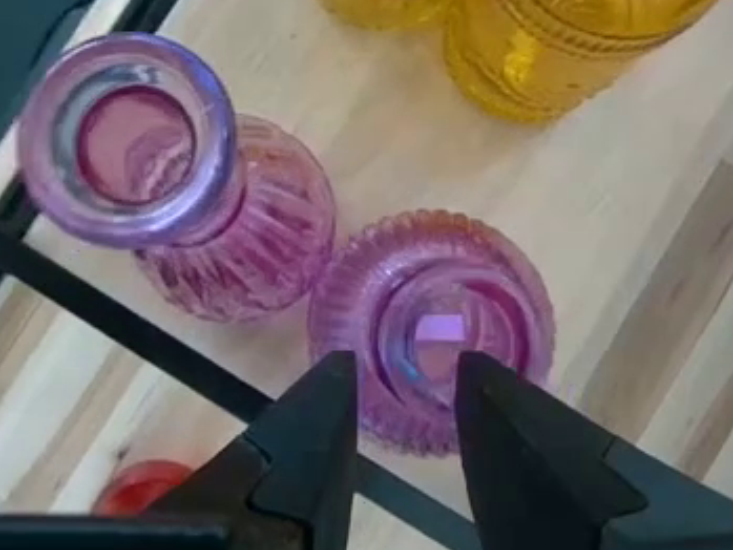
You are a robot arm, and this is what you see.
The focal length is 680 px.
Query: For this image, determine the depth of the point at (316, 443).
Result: I'd say 7.3 centimeters.
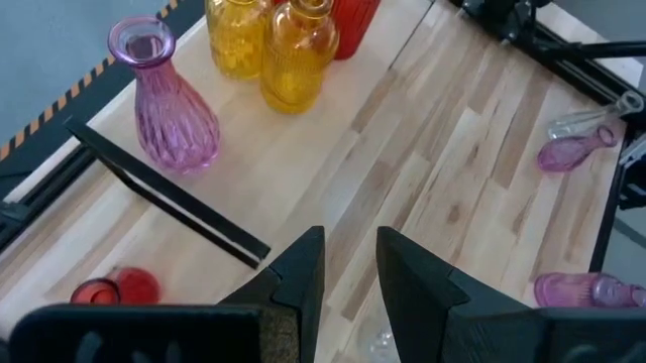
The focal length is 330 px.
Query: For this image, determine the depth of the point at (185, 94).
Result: I'd say 23.8 centimeters.
